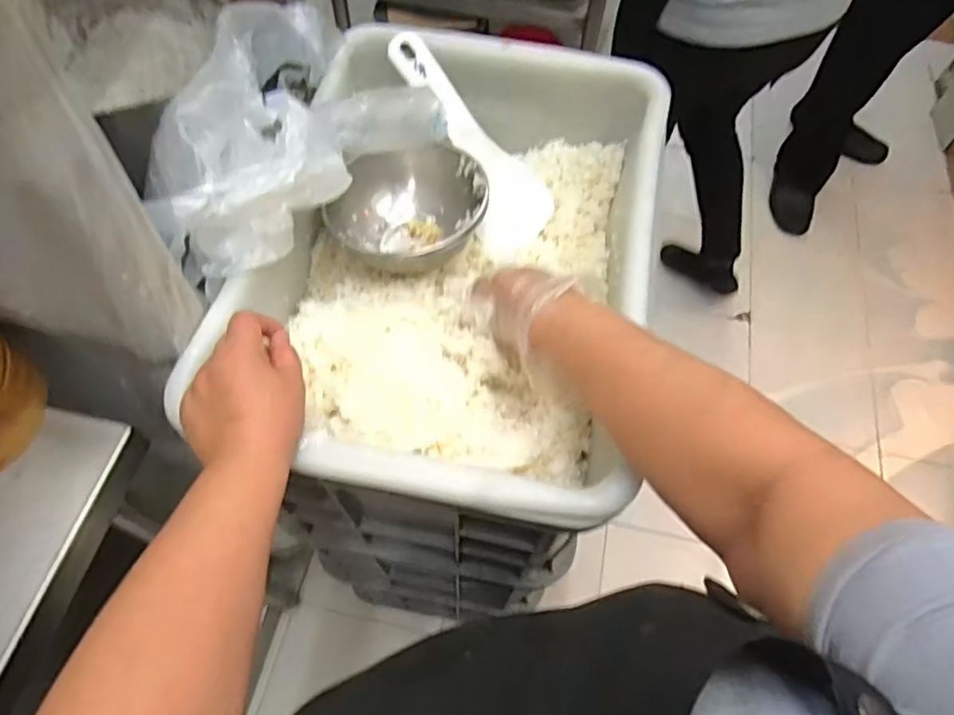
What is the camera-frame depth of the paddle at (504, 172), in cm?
68.3
